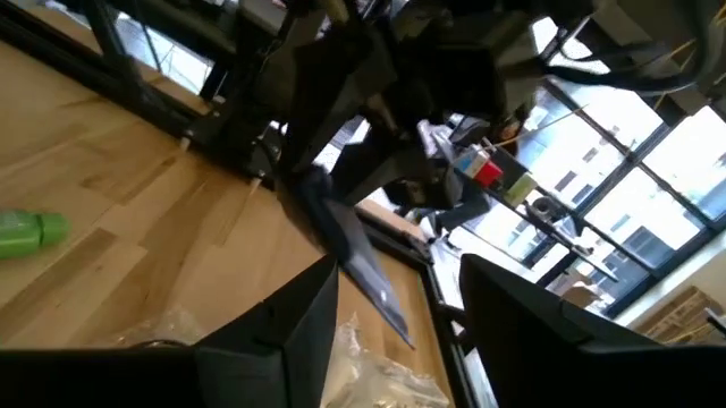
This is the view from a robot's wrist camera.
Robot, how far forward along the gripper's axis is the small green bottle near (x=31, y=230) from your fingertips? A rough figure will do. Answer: 137 mm
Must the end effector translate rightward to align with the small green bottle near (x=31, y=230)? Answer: Nope
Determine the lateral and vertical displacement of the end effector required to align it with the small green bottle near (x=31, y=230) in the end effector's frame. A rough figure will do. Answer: 249 mm to the left, then 52 mm down
